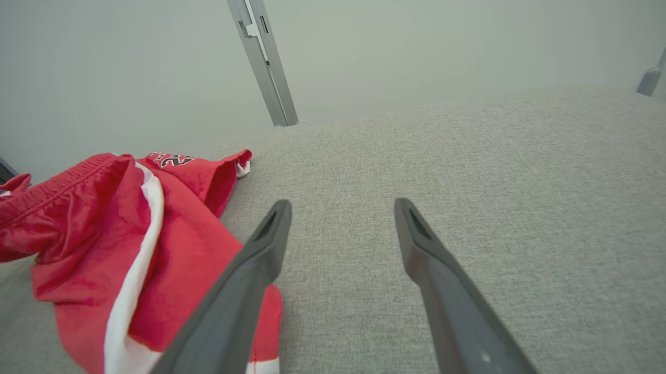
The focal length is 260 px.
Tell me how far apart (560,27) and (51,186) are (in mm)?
920

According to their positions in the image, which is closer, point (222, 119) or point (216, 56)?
point (216, 56)

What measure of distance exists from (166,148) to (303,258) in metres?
0.814

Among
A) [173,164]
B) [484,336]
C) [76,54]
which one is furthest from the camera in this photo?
[76,54]

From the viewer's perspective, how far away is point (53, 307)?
0.629 ft

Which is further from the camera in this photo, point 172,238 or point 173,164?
point 173,164

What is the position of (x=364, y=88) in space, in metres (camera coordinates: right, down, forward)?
(0.083, -0.257, 0.674)

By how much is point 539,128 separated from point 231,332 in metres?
0.331

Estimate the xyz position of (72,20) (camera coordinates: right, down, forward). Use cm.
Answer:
(-63.2, -40.3, 58.0)

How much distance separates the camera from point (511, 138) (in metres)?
0.258

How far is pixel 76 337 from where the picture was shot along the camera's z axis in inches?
5.95

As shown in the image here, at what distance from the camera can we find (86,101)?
0.707m

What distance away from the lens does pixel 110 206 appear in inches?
8.68

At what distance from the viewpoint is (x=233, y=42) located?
0.615 meters

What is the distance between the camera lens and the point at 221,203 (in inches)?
9.56

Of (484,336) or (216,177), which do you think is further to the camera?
(216,177)

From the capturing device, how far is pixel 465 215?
0.628 ft

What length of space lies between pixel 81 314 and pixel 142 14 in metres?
0.691

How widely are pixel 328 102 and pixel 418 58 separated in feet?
0.819

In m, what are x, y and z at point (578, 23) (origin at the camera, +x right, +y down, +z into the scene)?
(0.565, -0.377, 0.560)

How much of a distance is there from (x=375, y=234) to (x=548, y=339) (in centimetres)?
11.1

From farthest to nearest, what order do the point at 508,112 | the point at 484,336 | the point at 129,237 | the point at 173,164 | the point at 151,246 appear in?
1. the point at 508,112
2. the point at 173,164
3. the point at 129,237
4. the point at 151,246
5. the point at 484,336

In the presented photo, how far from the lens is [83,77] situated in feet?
2.185
